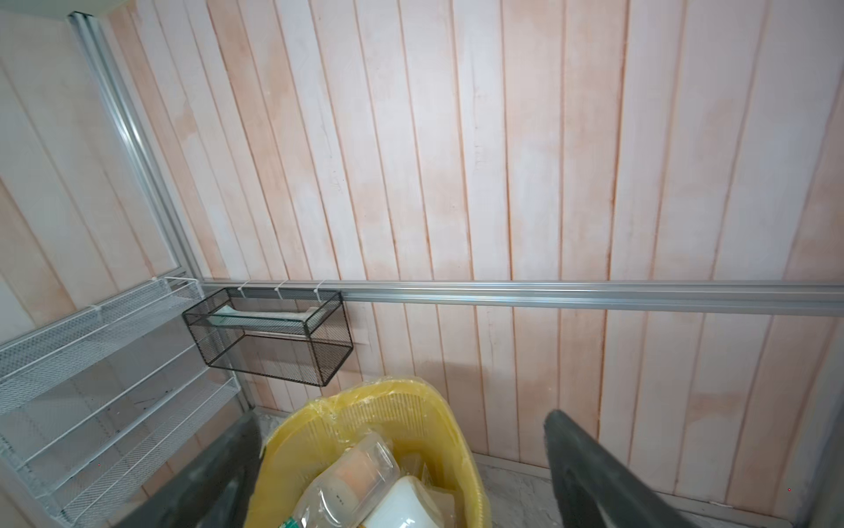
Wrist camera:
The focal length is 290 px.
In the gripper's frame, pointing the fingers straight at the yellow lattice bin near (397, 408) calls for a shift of 1.5 cm to the left and 30.5 cm down.
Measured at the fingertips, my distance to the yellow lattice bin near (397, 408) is 39.4 cm.
